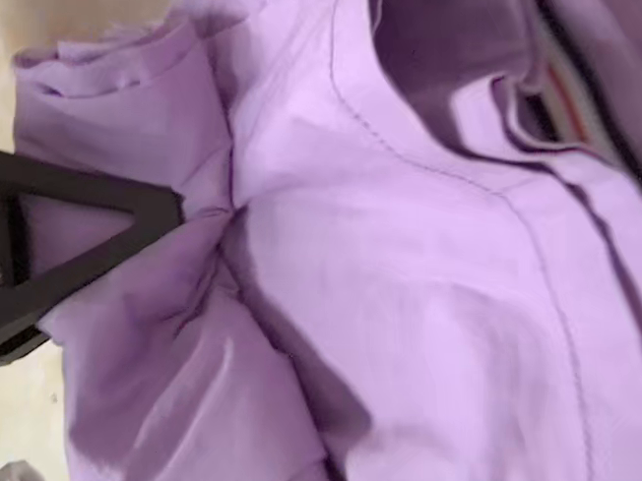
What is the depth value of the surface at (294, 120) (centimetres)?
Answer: roughly 19.5 cm
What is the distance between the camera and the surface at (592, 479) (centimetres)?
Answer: roughly 16.5 cm
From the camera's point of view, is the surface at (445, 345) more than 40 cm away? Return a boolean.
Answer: false
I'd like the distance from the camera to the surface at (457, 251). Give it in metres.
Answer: roughly 0.185 m
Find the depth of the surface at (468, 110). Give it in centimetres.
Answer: roughly 14.9 cm
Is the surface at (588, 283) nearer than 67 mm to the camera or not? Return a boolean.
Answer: false
